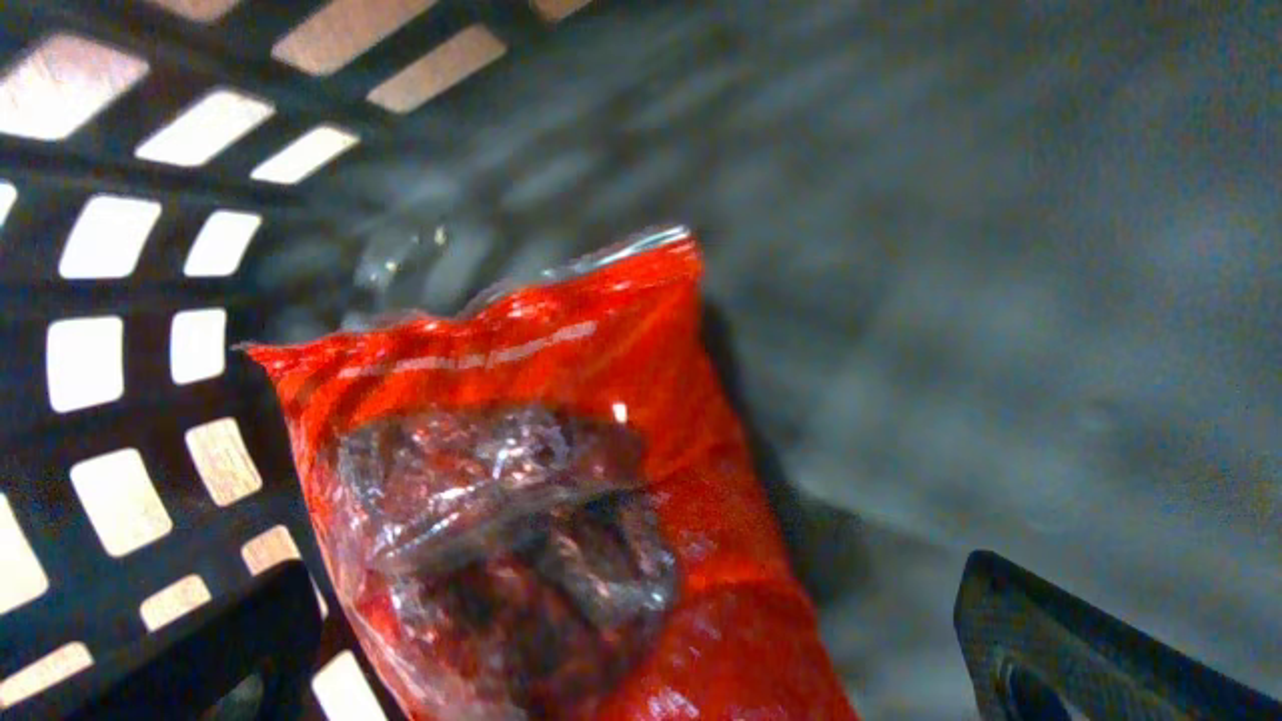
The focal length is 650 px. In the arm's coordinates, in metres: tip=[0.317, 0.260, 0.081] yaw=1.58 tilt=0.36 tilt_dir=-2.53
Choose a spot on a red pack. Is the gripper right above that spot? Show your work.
Red pack: at (567, 587)
Spot straight below the gripper: (678, 496)
Offset right in the picture ≈ -0.021 m
Offset up in the picture ≈ -0.019 m
Picture right, in the arm's axes = (cos(yaw), sin(yaw)) = (cos(1.58), sin(1.58)) = (-0.009, 1.000)
Picture up, in the arm's axes = (-sin(yaw), cos(yaw)) = (-1.000, -0.009)
Move = offset right × picture right + offset up × picture up = -0.021 × (-0.009, 1.000) + (-0.019) × (-1.000, -0.009) = (0.019, -0.021) m
New position = tip + move = (0.317, 0.260) + (0.019, -0.021) = (0.336, 0.239) m
Distance to move = √(0.019² + (-0.021)²) = 0.028 m
Lined up (within 0.02 m)? 0.028 ≥ 0.02, so no
